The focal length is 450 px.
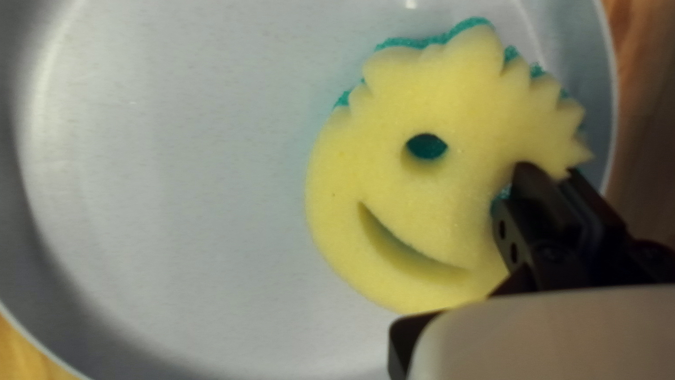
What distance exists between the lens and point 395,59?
0.451 ft

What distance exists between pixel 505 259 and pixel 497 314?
0.069 meters

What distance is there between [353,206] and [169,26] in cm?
9.1

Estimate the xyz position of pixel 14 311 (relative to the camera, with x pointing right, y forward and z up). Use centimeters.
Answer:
(-12.5, 18.1, -4.7)

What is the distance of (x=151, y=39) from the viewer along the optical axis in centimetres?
16.6

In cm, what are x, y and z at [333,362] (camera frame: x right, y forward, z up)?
(-0.2, 23.9, -9.2)

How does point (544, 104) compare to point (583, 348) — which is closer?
point (583, 348)

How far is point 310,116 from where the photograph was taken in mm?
184

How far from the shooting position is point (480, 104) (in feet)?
0.451

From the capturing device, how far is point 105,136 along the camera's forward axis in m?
0.178

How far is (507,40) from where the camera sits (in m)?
0.181

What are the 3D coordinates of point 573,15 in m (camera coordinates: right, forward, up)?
(0.088, 0.167, 0.065)

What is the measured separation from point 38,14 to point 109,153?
0.051 metres

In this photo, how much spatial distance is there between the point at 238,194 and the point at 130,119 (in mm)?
49

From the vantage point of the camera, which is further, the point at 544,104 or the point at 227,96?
the point at 227,96

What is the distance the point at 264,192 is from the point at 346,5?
0.266ft

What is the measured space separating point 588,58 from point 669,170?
93 millimetres

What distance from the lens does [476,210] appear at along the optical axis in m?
0.150

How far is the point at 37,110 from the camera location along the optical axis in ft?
0.564

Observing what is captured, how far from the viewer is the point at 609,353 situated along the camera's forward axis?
6.5 centimetres

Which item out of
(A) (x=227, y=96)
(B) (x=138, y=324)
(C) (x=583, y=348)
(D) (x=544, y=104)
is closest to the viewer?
(C) (x=583, y=348)

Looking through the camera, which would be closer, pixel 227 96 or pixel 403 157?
pixel 403 157

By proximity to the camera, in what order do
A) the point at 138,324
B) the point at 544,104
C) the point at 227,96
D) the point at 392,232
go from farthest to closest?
the point at 138,324 → the point at 227,96 → the point at 392,232 → the point at 544,104
